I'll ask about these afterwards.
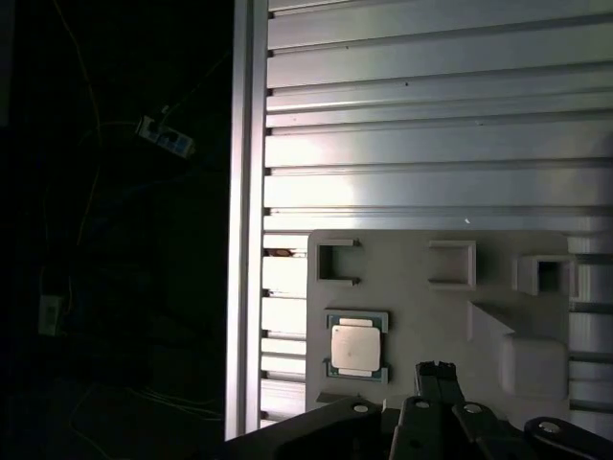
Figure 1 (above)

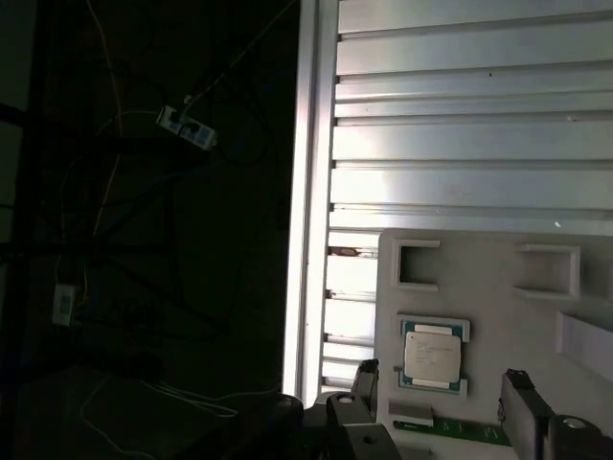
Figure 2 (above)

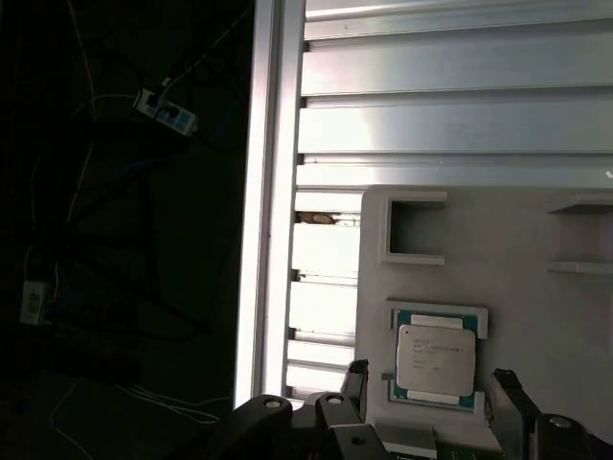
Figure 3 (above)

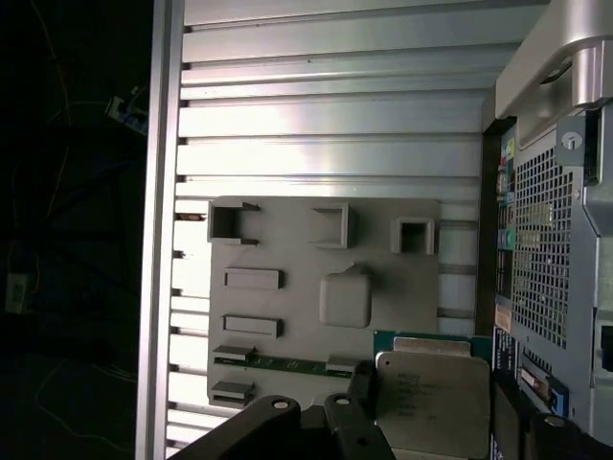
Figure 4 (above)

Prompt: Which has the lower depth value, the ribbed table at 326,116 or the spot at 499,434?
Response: spot at 499,434

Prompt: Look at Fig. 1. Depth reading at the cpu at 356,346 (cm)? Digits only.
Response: 32.9

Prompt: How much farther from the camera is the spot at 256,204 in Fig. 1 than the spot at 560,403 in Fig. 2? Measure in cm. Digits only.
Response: 8.2

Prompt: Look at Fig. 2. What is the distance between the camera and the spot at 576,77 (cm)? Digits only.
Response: 29.8

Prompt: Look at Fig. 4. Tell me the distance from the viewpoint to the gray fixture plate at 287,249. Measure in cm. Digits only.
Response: 36.2

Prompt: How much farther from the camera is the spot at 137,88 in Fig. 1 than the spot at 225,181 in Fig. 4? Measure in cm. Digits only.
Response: 92.8

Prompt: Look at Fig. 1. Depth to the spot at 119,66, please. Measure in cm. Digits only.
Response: 133.1

